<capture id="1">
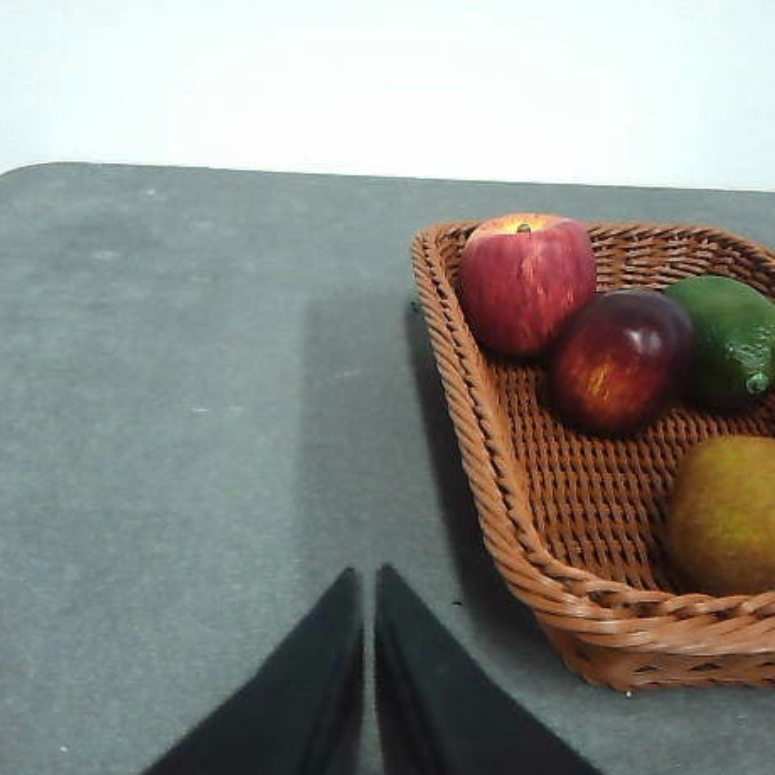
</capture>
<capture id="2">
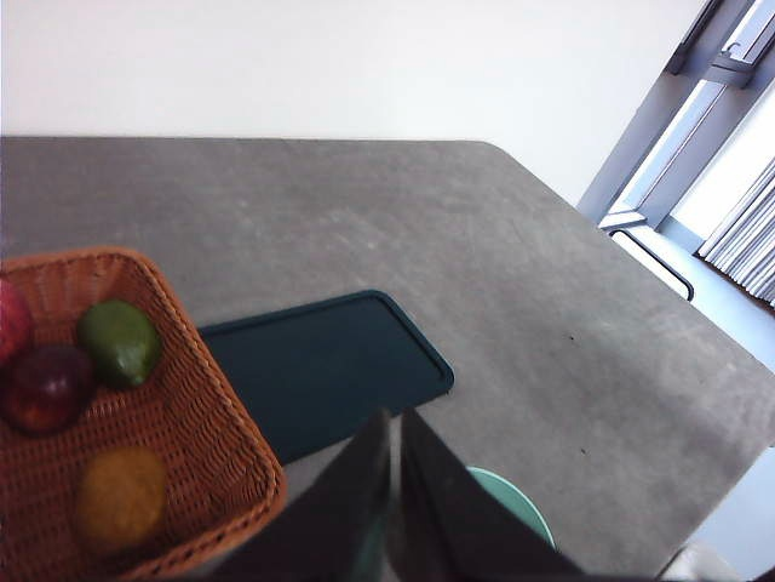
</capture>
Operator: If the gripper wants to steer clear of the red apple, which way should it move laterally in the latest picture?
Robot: Right.
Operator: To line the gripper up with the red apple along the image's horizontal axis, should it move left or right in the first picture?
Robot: Right.
